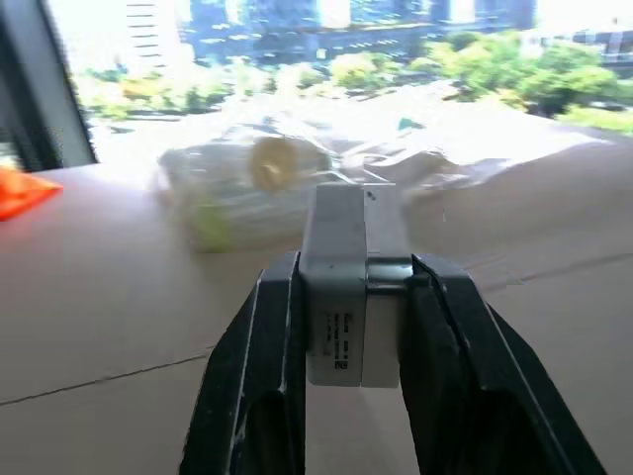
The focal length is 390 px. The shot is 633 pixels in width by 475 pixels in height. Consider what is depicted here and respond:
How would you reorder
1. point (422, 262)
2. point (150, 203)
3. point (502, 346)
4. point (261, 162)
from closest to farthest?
point (502, 346) → point (422, 262) → point (261, 162) → point (150, 203)

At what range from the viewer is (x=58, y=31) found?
3.153 ft

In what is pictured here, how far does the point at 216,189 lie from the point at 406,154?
0.148 metres

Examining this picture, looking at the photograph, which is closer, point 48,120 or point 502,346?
point 502,346

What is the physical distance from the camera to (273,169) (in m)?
0.260

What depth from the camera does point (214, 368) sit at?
61mm

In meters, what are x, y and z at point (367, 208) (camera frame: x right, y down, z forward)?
(0.014, -0.007, 0.099)

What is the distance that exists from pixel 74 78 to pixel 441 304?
1.202 metres

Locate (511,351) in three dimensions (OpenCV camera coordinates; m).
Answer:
(0.031, 0.018, 0.060)

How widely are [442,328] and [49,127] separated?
1.027 m

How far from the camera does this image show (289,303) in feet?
0.228

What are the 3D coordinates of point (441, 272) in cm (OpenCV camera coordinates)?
(2.5, 0.7, 7.6)

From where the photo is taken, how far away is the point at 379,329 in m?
0.079

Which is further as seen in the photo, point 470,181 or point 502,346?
point 470,181

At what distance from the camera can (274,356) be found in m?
0.060

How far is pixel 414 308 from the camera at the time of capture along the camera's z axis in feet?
0.233

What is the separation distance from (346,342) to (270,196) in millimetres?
174

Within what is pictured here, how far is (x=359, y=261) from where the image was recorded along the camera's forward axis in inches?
3.14

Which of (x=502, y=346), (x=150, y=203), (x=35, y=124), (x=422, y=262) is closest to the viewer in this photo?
(x=502, y=346)

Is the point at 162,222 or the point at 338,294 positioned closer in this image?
the point at 338,294

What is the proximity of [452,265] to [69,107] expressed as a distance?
111.0 centimetres

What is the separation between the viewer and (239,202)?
0.790 ft
